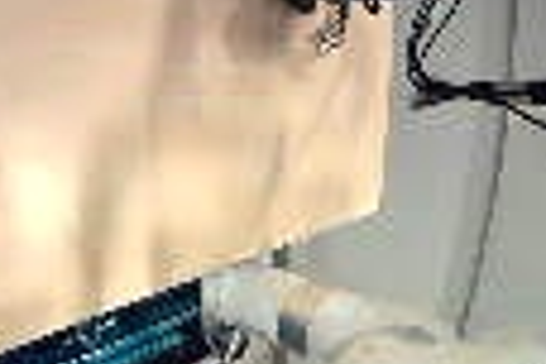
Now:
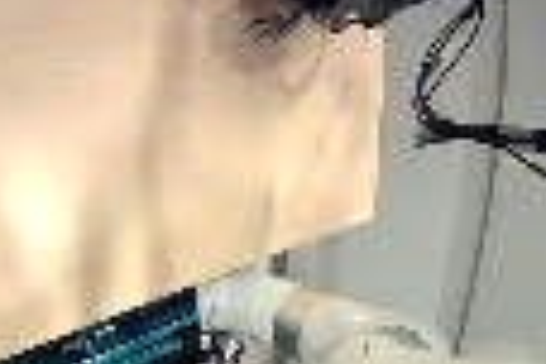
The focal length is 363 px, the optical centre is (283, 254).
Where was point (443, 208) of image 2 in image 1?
[445, 202]
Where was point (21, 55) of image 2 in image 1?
[19, 42]
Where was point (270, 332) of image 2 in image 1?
[275, 328]
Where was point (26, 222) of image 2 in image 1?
[23, 214]
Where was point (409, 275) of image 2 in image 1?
[410, 269]
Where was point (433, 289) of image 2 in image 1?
[436, 287]
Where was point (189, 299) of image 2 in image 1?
[189, 294]
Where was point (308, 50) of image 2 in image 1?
[308, 38]
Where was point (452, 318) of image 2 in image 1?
[453, 316]
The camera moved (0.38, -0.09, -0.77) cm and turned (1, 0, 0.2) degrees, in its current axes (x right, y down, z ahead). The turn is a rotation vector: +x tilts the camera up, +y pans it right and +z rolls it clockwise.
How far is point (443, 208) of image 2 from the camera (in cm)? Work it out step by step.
Match in image 1: (445, 202)
Lens distortion: too large to triangulate
Depth ≈ 110.9 cm
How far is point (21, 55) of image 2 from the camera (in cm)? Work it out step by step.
Match in image 1: (19, 42)
Lens distortion: too large to triangulate
Depth ≈ 22.7 cm
